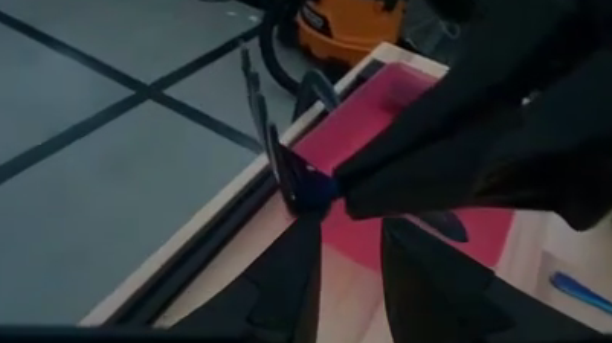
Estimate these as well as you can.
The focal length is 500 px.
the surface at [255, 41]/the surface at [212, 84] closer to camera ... surface at [212, 84]
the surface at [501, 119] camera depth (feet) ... 0.4
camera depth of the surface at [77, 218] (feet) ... 4.8
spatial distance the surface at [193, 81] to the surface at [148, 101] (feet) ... 0.8
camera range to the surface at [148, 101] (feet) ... 6.4
